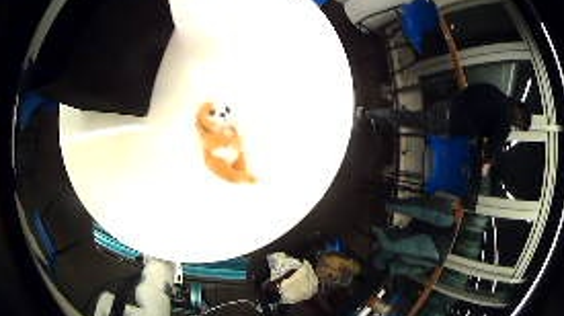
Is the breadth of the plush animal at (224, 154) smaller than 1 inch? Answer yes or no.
No.
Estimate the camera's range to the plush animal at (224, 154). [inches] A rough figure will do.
13 inches, roughly.
